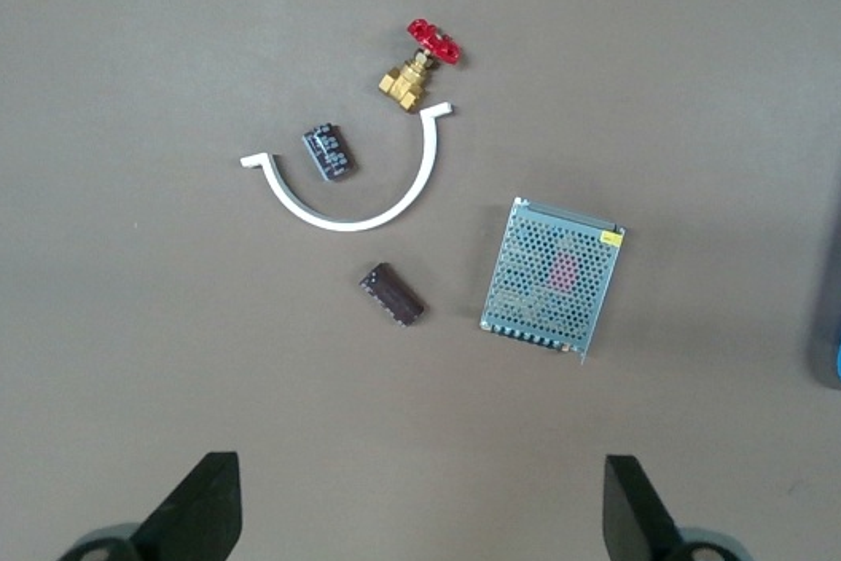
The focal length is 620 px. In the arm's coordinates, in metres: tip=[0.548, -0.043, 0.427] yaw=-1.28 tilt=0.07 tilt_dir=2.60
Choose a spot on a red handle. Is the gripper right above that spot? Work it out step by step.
Red handle: at (426, 32)
Going straight down, the gripper lands at: (474, 258)
Error right in the picture ≈ -0.036 m
Error up in the picture ≈ 0.201 m
Picture right, in the arm's axes = (cos(yaw), sin(yaw)) = (cos(-1.28), sin(-1.28)) = (0.287, -0.958)
Picture up, in the arm's axes = (-sin(yaw), cos(yaw)) = (0.958, 0.287)
Move = error right × picture right + error up × picture up = -0.036 × (0.287, -0.958) + 0.201 × (0.958, 0.287) = (0.182, 0.092) m
New position = tip + move = (0.548, -0.043) + (0.182, 0.092) = (0.730, 0.049) m
Length of the move = √(0.182² + 0.092²) = 0.204 m
Lined up (within 0.02 m)? 0.204 ≥ 0.02, so no
